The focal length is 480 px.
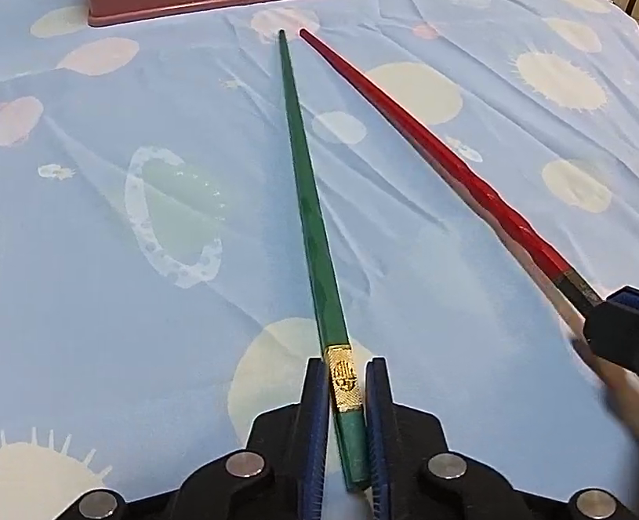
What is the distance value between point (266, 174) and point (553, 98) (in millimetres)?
173

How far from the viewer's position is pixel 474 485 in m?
0.074

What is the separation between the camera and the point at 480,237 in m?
0.172

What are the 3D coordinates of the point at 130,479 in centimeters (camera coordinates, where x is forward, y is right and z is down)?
(11.3, -5.1, 5.9)

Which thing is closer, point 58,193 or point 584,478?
point 584,478

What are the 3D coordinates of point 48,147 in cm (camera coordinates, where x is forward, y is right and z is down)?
(19.0, -12.4, -5.0)

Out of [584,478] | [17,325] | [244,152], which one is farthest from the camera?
[244,152]

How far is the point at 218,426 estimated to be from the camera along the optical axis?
0.125 metres

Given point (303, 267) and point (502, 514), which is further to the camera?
point (303, 267)

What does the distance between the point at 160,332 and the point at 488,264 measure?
0.113 metres

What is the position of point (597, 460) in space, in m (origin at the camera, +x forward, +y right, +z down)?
(0.120, 0.084, 0.062)

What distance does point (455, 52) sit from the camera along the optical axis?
259 mm

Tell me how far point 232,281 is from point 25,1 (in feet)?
1.102

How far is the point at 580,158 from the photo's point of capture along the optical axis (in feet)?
0.681

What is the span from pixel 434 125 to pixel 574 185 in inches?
2.77

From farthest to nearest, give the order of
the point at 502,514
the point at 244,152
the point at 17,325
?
the point at 244,152 > the point at 17,325 > the point at 502,514

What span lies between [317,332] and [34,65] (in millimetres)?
234

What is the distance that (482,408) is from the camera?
13.2cm

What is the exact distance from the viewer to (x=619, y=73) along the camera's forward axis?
0.274 meters

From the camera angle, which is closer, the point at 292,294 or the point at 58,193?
the point at 292,294

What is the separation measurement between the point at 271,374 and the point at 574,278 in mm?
105

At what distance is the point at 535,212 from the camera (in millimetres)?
183

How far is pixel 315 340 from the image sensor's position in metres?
0.143
